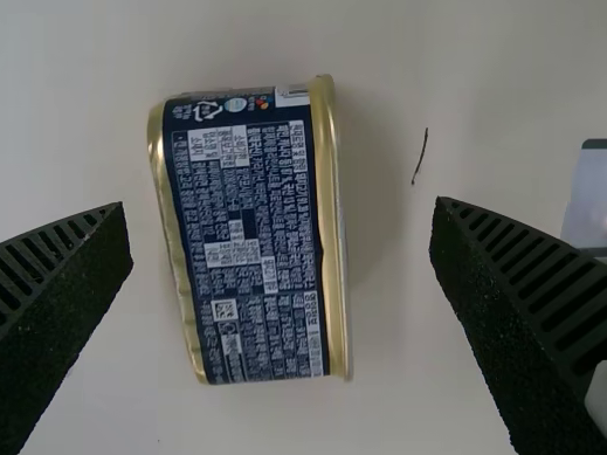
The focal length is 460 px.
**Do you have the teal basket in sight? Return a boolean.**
False

